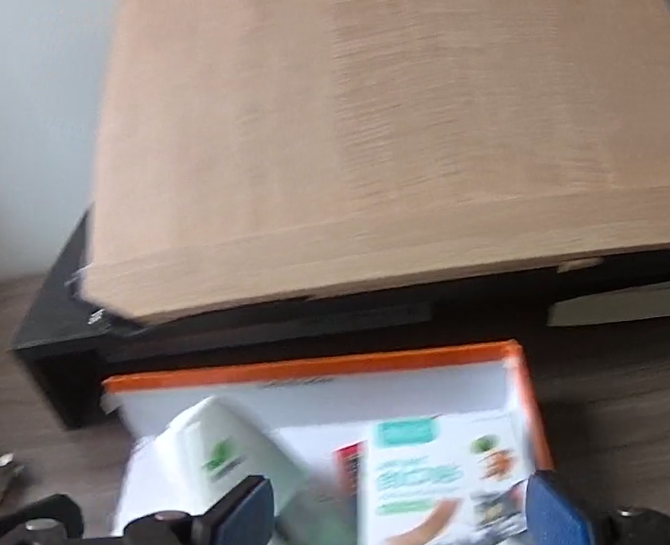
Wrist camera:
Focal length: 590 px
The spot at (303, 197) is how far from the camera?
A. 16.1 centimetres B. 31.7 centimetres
B.
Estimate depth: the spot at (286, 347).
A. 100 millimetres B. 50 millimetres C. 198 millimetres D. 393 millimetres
D.
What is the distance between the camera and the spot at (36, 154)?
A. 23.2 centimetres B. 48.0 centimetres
B.
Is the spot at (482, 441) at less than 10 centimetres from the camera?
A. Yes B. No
B.
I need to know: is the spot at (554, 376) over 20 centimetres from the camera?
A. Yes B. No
A.
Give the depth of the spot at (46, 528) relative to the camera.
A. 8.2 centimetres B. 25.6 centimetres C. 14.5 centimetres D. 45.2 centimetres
A.
